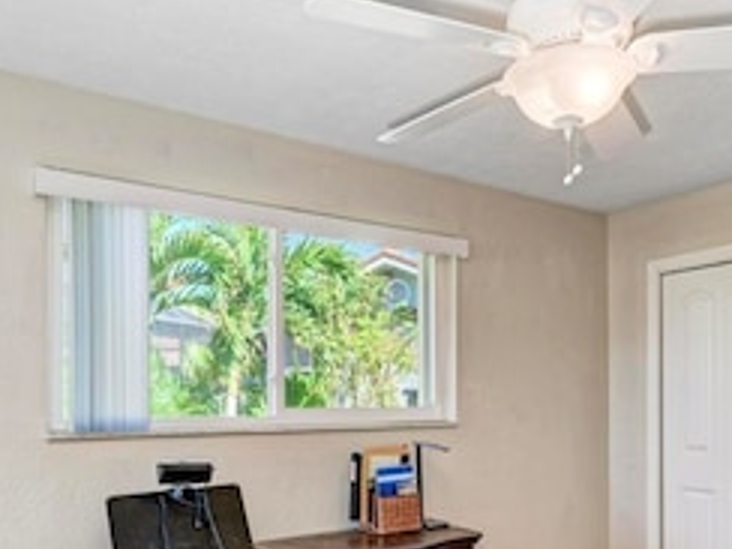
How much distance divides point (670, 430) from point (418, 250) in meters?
1.75

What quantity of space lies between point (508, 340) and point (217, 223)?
1.64m

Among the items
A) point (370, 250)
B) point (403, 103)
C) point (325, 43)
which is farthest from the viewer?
point (370, 250)

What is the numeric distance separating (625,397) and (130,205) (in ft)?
9.41

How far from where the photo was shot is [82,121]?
2.91 m

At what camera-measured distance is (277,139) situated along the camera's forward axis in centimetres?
333

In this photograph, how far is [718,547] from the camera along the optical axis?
11.8 feet

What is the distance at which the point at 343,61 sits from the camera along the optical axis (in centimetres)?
262

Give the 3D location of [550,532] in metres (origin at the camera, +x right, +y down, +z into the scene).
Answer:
(1.03, 1.43, 3.89)

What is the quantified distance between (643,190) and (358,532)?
7.63ft

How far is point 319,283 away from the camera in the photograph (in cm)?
344

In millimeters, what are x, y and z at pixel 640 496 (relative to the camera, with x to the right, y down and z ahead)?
(1576, 1275, 4020)

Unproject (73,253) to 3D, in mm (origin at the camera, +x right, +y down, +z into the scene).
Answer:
(-1028, -45, 2812)

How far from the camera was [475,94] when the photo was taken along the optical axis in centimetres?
209

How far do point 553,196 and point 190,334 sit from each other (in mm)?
2130

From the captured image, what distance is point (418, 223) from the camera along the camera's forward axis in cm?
368

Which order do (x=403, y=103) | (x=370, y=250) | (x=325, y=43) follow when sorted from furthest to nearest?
(x=370, y=250)
(x=403, y=103)
(x=325, y=43)

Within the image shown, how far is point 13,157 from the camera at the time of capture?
2.77 m

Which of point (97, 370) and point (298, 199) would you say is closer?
point (97, 370)

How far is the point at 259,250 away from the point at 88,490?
1182mm

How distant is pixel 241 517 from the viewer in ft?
8.84

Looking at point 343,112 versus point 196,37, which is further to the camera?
point 343,112

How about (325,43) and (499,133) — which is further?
(499,133)
